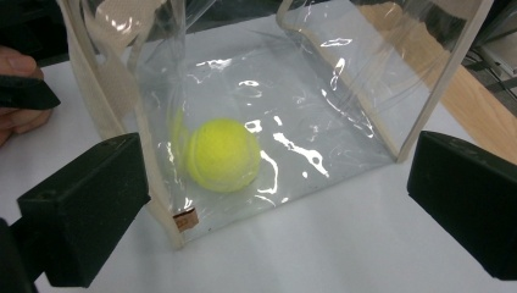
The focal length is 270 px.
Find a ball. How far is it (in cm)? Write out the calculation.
Position in the image: (222, 154)
Endpoints: (184, 155), (260, 155)
Size in pixels = 260 - 184 = 76 px
Physical size ~ 6.5 cm
Depth = focal length * physical size / size in pixels = 270 * 6.5 / 76 = 23.1 cm
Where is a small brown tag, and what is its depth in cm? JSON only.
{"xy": [185, 220], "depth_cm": 20.4}
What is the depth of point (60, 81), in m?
0.32
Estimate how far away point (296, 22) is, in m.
0.37
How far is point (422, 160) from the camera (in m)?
0.08
